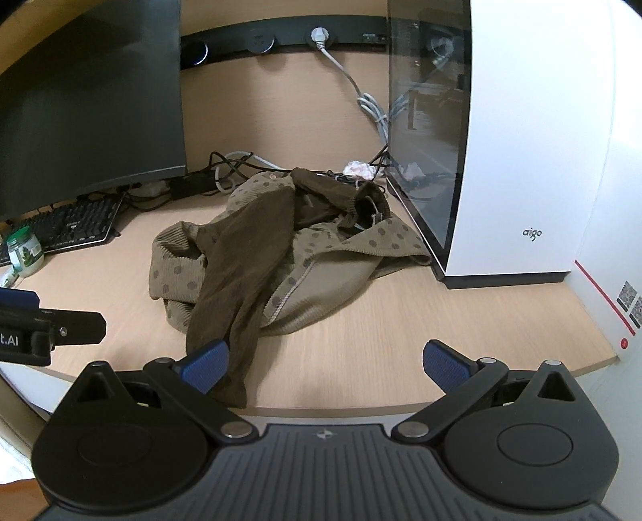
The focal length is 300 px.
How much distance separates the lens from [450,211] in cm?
29.6

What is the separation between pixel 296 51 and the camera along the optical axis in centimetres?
51.5

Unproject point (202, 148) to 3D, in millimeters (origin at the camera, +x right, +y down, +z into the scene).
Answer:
(-296, -281, 616)

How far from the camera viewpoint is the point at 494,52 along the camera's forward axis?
7.05 inches

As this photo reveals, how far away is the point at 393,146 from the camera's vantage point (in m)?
0.55

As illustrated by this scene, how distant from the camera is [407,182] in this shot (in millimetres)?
471

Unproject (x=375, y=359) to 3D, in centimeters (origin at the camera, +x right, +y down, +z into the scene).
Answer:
(4.2, 8.2, 26.0)

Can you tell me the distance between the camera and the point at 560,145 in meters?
0.22

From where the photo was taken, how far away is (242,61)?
20.28 inches

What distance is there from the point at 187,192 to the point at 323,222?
361 millimetres

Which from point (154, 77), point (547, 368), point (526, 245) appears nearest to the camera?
point (547, 368)

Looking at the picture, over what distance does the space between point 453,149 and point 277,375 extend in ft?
0.91

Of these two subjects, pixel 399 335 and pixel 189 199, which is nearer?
pixel 399 335

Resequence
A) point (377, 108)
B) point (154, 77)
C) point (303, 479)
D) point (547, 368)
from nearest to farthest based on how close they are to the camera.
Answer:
point (303, 479)
point (547, 368)
point (154, 77)
point (377, 108)

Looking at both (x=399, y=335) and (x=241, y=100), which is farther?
(x=241, y=100)

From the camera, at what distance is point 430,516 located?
3.2 centimetres

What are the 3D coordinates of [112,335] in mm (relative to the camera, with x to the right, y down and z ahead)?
(-246, 76, 271)

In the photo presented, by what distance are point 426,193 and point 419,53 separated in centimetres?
21.3

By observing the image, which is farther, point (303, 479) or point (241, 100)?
point (241, 100)

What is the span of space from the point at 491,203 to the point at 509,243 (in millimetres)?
59

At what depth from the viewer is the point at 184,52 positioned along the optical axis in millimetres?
463

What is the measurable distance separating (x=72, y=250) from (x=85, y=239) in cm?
5.2

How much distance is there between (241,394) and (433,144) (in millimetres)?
345
